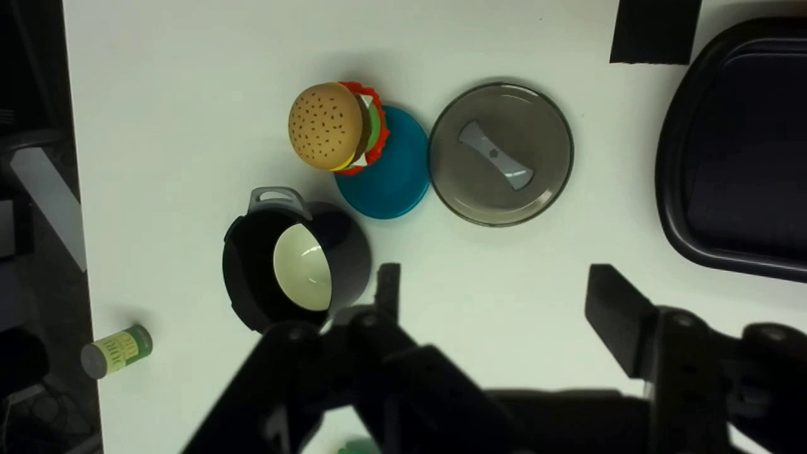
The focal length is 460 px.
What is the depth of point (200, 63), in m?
0.480
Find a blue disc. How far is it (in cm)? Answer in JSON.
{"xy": [391, 186], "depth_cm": 41.6}
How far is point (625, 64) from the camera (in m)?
0.332
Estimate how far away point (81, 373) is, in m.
2.081
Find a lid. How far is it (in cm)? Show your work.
Pixel: (501, 154)
Endpoints: (500, 82), (500, 226)
Span in pixels = 226 - 82 = 144 px
True span ≈ 11.5 cm
Distance from the camera = focal length * true span / span in pixels = 460 * 11.5 / 144 = 36.7 cm
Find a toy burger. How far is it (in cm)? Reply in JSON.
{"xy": [331, 130], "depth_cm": 36.3}
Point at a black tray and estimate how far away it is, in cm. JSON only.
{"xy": [749, 157], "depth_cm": 31.1}
